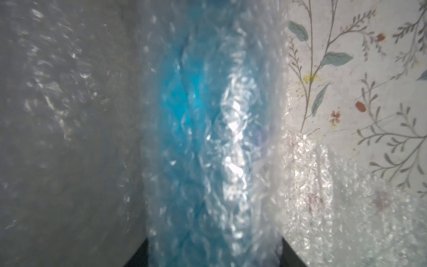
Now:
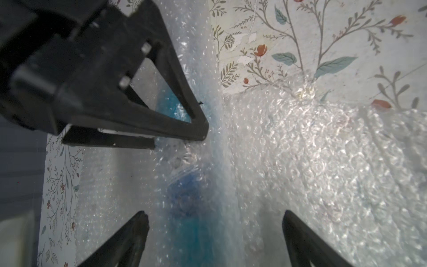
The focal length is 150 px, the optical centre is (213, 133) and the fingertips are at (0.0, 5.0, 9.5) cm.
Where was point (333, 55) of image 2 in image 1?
[337, 48]
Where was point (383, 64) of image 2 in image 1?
[367, 71]
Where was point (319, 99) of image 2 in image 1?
[321, 88]
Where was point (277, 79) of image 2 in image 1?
[287, 52]
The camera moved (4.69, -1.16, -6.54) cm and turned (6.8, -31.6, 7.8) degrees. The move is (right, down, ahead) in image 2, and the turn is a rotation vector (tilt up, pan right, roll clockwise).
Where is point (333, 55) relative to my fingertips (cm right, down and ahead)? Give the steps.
Match in image 1: (337, 48)
Lens distortion: small
Without the rotation = (337, 48) rotated by (-6.8, 31.6, -7.8) degrees = (561, -49)
Parallax in x = 561 - 333 = 228 px
Pixels from centre = 561 - 213 = 348 px
Depth = (focal length * move right - pixels from centre * move ahead) / parallax = (150 * 4.69 - 348 * (-6.54)) / 228 = (703.5 - (-2275.92)) / 228 = 2979.42 / 228 = 13.1 cm
Right of the camera: about 10.5 cm
Down from the camera: about -6.4 cm
From the fingertips = (right, down, depth) - fingertips = (10.5, -6.4, 13.1) - (0.0, 5.0, 9.5) = (10.5, -11.4, 3.6) cm
Between the fingers? no
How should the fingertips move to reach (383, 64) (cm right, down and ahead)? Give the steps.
Match in image 1: (367, 71)
Lens distortion: small
Without the rotation = (367, 71) rotated by (-6.8, 31.6, -7.8) degrees = (748, -63)
Parallax in x = 748 - 383 = 365 px
Pixels from centre = 748 - 213 = 535 px
Depth = (focal length * move right - pixels from centre * move ahead) / parallax = (150 * 4.69 - 535 * (-6.54)) / 365 = (703.5 - (-3498.9)) / 365 = 4202.4 / 365 = 11.5 cm
Right of the camera: about 13.1 cm
Down from the camera: about -5.0 cm
From the fingertips = (right, down, depth) - fingertips = (13.1, -5.0, 11.5) - (0.0, 5.0, 9.5) = (13.1, -10.0, 2.0) cm
Between the fingers? no
